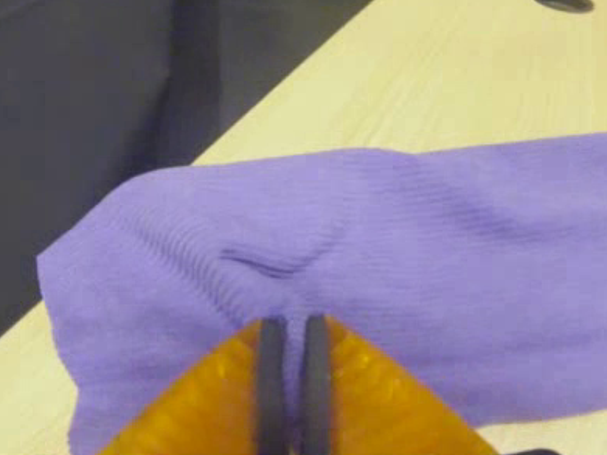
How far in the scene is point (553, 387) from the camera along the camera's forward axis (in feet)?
0.454

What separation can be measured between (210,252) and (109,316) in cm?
4.3

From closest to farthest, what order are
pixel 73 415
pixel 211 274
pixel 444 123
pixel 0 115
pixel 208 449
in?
pixel 208 449 → pixel 73 415 → pixel 211 274 → pixel 444 123 → pixel 0 115

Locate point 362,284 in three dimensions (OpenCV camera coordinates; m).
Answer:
(0.020, 0.023, 0.167)

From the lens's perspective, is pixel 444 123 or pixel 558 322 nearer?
pixel 558 322

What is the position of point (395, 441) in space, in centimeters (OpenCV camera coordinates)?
(1.9, 5.1, 9.3)

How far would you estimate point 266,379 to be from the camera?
4.61 inches

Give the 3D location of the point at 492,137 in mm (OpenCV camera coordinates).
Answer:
(97, -49, 236)

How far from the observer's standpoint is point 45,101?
0.616 m

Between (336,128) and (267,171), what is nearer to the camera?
(267,171)

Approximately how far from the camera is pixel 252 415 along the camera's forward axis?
102mm

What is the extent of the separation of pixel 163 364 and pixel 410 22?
310mm

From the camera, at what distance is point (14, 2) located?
500 millimetres

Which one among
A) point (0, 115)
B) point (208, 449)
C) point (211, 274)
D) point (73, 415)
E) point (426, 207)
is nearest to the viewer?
point (208, 449)

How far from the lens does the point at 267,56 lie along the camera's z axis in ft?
2.833

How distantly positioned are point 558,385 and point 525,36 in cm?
28.1

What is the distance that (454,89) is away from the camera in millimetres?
267

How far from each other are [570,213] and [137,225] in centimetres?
17.1

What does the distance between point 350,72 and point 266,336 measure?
0.209m

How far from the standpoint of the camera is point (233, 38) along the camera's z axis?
34.48 inches

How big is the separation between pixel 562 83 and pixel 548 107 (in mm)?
35

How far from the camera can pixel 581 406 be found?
136mm

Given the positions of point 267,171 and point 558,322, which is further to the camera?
point 267,171
